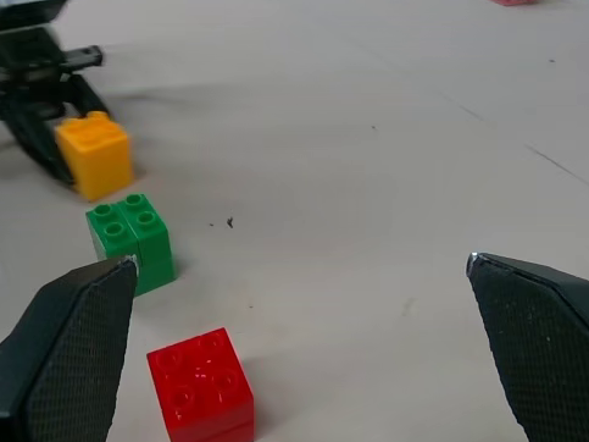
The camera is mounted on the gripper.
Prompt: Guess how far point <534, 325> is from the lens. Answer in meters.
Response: 0.081

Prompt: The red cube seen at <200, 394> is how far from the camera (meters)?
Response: 0.159

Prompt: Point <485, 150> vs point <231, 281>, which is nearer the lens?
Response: point <231, 281>

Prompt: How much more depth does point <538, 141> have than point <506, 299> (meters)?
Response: 0.269

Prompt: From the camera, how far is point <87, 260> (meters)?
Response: 0.247

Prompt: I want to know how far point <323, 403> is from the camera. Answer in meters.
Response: 0.196

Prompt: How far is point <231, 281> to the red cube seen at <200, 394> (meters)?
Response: 0.088

